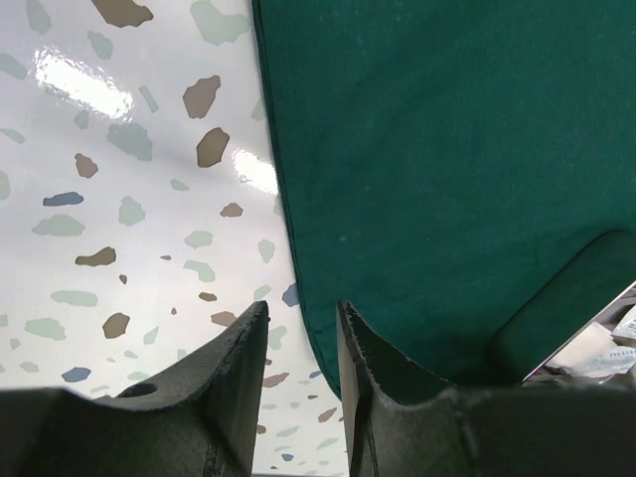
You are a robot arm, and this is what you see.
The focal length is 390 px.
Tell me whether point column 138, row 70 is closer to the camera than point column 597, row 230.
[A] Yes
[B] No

[A] Yes

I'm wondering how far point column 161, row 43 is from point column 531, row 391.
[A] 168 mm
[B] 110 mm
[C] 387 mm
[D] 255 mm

[A] 168 mm

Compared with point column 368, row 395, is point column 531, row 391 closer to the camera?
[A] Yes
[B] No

[A] Yes

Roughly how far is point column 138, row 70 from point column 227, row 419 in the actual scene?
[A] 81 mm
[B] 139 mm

[B] 139 mm

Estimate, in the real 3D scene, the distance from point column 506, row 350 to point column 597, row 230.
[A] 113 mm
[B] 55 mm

[A] 113 mm

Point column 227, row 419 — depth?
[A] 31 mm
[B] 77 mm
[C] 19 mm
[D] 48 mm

[B] 77 mm

